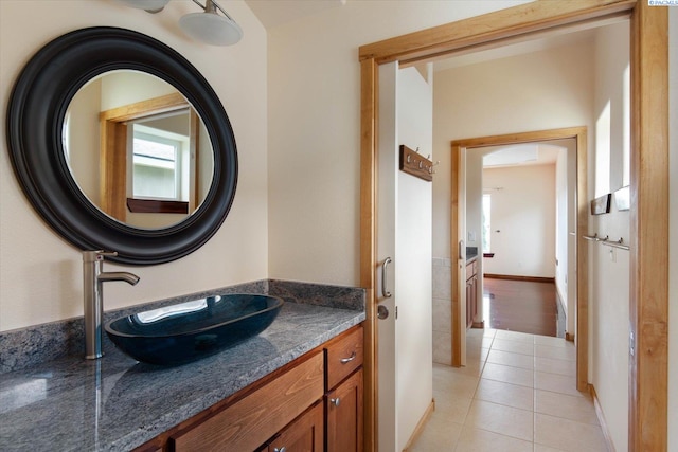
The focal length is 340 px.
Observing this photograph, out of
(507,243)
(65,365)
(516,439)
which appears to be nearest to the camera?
(65,365)

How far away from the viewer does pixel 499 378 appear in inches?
113

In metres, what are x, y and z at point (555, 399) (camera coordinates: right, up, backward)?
(1.59, -1.27, -2.51)

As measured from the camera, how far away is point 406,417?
1921 millimetres

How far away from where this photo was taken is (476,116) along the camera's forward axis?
10.4 ft

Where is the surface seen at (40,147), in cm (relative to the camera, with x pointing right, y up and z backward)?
(-90, 24, -104)

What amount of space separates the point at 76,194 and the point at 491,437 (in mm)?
2461

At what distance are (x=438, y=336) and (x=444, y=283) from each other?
19.8 inches

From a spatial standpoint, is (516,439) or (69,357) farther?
(516,439)

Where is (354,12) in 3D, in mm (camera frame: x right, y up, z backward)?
(75, 1048, -1681)

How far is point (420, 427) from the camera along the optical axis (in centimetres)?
216

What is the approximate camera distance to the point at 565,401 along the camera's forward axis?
97.8 inches

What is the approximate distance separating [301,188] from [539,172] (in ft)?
25.0

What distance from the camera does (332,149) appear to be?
1720 mm

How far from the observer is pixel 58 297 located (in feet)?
3.61

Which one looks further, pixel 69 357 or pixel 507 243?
pixel 507 243

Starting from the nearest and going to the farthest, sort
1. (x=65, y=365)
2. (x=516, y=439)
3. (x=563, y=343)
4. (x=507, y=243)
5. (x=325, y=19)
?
(x=65, y=365) → (x=325, y=19) → (x=516, y=439) → (x=563, y=343) → (x=507, y=243)

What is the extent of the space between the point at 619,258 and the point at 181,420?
6.86 ft

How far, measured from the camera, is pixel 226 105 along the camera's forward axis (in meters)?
1.69

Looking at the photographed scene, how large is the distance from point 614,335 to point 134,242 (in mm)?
2396

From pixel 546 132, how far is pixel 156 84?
2878mm

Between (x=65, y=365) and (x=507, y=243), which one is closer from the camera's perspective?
(x=65, y=365)

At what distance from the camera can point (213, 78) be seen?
5.32ft
